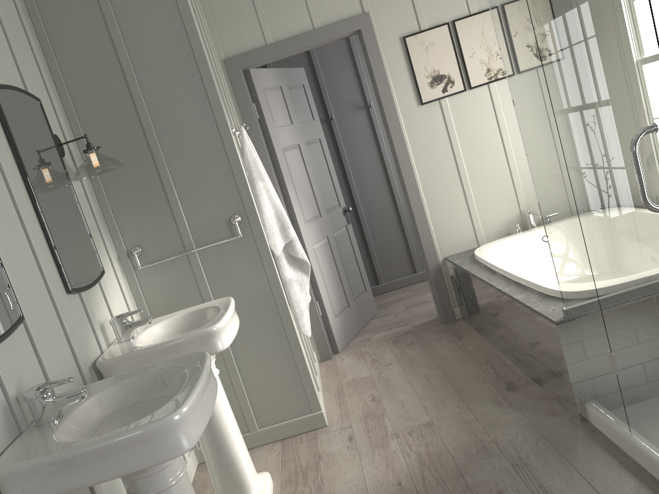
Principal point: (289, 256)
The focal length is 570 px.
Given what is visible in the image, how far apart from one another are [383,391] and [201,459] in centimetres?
110

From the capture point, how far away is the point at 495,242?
3.83 m

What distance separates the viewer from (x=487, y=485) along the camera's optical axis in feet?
7.23

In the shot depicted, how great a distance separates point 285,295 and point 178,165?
0.87 meters

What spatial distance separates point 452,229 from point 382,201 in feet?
4.41

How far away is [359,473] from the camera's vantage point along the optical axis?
8.38ft

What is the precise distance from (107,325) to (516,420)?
189 cm

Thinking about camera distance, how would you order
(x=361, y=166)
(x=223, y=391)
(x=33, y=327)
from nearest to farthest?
1. (x=33, y=327)
2. (x=223, y=391)
3. (x=361, y=166)

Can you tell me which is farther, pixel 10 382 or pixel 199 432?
pixel 10 382

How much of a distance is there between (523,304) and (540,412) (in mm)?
492

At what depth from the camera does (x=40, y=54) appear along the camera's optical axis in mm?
2753

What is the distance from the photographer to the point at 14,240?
1.97 metres

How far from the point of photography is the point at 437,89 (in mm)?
3814

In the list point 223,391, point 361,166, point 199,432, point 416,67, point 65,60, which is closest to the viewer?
point 199,432

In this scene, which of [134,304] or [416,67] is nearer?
[134,304]

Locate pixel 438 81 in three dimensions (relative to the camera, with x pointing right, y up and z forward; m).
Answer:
(1.00, 1.17, 3.81)

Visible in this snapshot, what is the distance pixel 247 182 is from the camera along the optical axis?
9.53 feet

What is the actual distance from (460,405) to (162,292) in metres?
1.63

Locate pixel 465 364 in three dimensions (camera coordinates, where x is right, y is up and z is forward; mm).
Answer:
(1023, -632, 3311)

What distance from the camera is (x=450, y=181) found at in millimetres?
3924

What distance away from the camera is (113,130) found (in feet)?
9.41

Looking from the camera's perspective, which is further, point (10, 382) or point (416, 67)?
point (416, 67)

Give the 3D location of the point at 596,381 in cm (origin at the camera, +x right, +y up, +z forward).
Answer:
(122, -50, 225)
